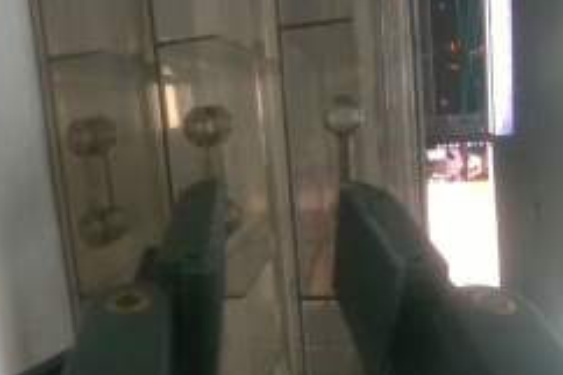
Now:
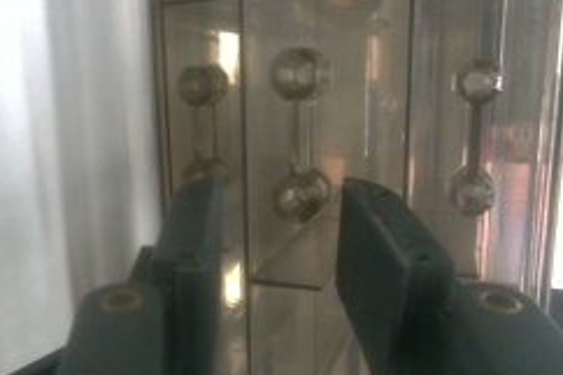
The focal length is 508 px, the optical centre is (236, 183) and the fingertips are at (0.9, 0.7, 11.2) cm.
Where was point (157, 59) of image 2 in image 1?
[47, 114]
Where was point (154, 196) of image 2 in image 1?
[56, 247]
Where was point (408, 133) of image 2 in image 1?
[289, 165]
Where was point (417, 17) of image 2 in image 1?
[285, 59]
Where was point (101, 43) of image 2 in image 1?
out of view
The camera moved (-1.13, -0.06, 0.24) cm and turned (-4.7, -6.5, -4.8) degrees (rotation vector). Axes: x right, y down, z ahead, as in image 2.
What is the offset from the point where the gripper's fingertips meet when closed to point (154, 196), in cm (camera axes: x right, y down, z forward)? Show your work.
In image 1: (56, 247)
Lens distortion: small
Corrected for the turn = (56, 247) rotated by (4.7, 6.5, 4.8) degrees = (117, 191)
Shift in x = 117 - 154 = -37 px
Pixels from centre = 117 - 236 = -119 px
Depth = (focal length × move right - pixels from centre × move ahead) / shift = (508 × (-1.13) - (-119) × 0.24) / (-37) = (-574.04 - (-28.56)) / (-37) = -545.48 / (-37) = 14.7 cm
Right of the camera = (x - centre x) × depth / focal length = (154 - 236) × 14.7 / 508 = -2.4 cm
Down from the camera = (y - centre y) × depth / focal length = (196 - 183) × 14.7 / 508 = 0.4 cm
Offset = (right, down, depth) - fingertips = (-2.4, 0.4, 14.7) - (0.9, 0.7, 11.2) = (-3.3, -0.3, 3.5) cm
Is that point where the fingertips would close? no
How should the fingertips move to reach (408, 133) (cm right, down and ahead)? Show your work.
In image 1: (289, 165)
Lens distortion: small
Corrected for the turn = (289, 165) rotated by (4.7, 6.5, 4.8) degrees = (352, 129)
Shift in x = 352 - 408 = -56 px
Pixels from centre = 352 - 236 = 116 px
Depth = (focal length × move right - pixels from centre × move ahead) / shift = (508 × (-1.13) - 116 × 0.24) / (-56) = (-574.04 - 27.84) / (-56) = -601.88 / (-56) = 10.7 cm
Right of the camera = (x - centre x) × depth / focal length = (408 - 236) × 10.7 / 508 = 3.6 cm
Down from the camera = (y - centre y) × depth / focal length = (133 - 183) × 10.7 / 508 = -1.1 cm
Offset = (right, down, depth) - fingertips = (3.6, -1.1, 10.7) - (0.9, 0.7, 11.2) = (2.7, -1.8, -0.5) cm
Is that point where the fingertips would close? maybe
